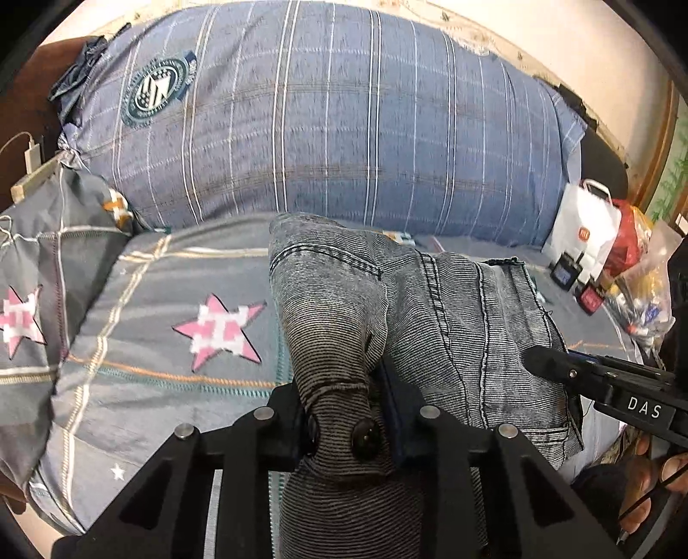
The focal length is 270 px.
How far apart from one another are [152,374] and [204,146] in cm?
34.7

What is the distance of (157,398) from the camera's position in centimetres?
18.5

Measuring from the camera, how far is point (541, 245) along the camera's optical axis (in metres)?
0.549

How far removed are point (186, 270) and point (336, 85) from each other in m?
0.367

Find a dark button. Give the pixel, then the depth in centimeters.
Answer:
(366,434), 8.2 centimeters

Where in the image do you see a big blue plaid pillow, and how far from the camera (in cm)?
[323, 121], 35.7 cm

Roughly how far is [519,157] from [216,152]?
59.4 centimetres

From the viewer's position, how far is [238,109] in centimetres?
32.0

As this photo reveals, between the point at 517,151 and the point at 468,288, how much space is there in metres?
0.477

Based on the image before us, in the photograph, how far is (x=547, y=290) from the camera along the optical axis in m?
0.381

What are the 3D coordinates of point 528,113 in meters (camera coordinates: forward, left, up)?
(0.376, -0.420, 0.408)

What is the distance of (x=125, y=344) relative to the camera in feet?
0.706

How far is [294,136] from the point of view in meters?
0.361

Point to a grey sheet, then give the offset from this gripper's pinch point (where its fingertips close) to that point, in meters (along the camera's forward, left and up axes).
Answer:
[172,275], offset (0.167, 0.224, 0.059)

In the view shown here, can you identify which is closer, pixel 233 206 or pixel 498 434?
pixel 498 434

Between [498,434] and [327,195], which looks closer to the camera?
[498,434]

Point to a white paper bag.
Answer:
(585, 232)

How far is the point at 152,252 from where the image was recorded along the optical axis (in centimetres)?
32.7

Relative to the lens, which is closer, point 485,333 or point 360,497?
point 360,497

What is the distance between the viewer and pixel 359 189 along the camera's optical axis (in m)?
0.425

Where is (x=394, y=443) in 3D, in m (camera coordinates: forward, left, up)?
(0.072, -0.016, -0.047)
